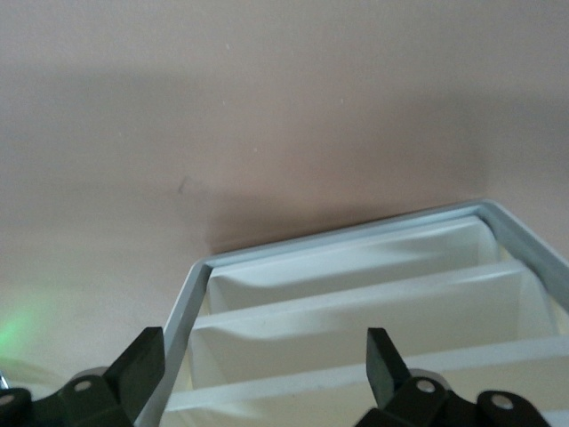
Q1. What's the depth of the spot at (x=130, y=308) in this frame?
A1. 39.1 cm

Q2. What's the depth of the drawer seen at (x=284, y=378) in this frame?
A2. 20.4 cm

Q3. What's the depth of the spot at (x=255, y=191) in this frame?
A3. 31.0 cm

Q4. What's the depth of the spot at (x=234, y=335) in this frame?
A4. 26.9 cm

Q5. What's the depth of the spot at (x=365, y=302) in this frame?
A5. 25.3 cm

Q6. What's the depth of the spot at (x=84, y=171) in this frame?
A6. 31.0 cm

